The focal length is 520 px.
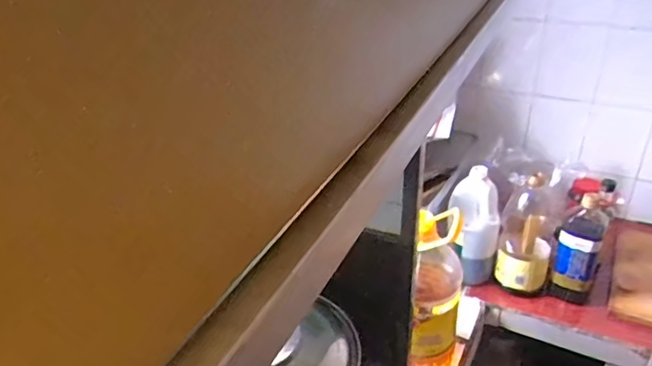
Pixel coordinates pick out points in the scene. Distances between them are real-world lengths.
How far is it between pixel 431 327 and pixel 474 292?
0.276m

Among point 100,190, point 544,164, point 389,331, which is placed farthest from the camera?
point 544,164

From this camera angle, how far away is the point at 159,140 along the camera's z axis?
2.768 ft

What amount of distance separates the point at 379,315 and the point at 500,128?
2.260 ft

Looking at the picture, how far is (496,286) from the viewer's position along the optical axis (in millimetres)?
1169

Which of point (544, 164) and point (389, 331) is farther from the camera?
point (544, 164)

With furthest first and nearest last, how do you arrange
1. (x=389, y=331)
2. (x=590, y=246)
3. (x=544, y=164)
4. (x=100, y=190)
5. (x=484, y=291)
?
(x=544, y=164) > (x=484, y=291) > (x=590, y=246) > (x=389, y=331) > (x=100, y=190)

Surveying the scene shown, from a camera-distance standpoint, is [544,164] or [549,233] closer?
[549,233]

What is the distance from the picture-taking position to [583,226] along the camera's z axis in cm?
105.8

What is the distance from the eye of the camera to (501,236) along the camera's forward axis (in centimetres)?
113.0

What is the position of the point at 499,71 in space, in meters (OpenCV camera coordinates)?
(0.492, -0.315, 1.486)

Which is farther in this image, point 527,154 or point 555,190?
point 527,154

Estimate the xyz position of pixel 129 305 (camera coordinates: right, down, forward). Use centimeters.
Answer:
(-32.0, 19.9, 85.5)

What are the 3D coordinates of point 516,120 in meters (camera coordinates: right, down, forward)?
(0.486, -0.158, 1.336)

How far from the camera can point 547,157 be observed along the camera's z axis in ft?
4.741

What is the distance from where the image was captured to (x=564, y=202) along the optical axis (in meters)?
1.249

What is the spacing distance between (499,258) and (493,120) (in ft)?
1.231

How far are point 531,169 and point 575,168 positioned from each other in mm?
107

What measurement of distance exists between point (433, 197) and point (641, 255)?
1.677 ft

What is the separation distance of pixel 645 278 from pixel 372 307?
0.653m

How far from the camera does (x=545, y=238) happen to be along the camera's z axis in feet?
3.690

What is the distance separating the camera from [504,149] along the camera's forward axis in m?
1.305

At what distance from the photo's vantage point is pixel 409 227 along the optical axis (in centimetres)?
76.3
